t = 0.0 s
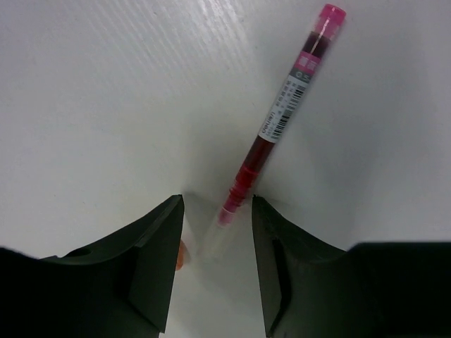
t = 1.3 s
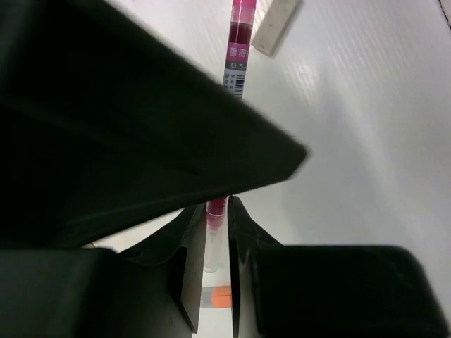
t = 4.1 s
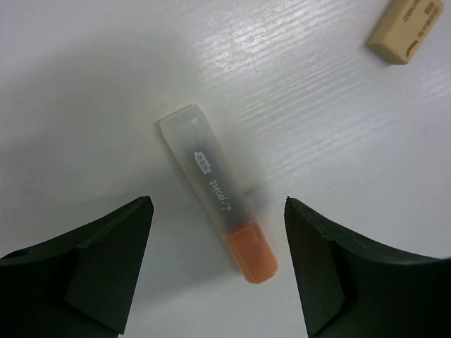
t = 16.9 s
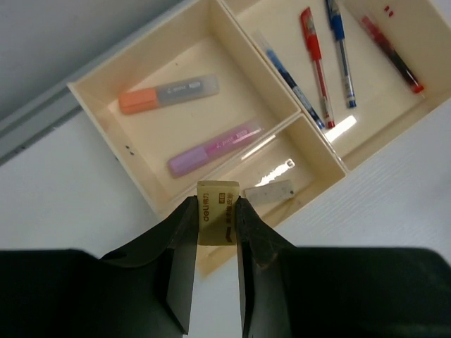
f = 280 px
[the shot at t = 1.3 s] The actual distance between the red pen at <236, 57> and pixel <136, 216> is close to 3.1 inches.
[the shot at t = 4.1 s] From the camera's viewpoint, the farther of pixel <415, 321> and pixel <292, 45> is pixel <292, 45>.
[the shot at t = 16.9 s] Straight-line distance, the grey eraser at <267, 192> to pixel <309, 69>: 6.1 inches.
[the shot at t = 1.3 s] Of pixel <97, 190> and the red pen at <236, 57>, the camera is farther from the red pen at <236, 57>.
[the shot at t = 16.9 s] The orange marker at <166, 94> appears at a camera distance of 12.3 inches.
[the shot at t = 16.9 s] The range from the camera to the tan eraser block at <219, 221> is 5.5 inches.
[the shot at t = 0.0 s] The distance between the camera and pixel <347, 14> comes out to 4.3 inches.
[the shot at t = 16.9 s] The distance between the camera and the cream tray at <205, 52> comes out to 13.0 inches.
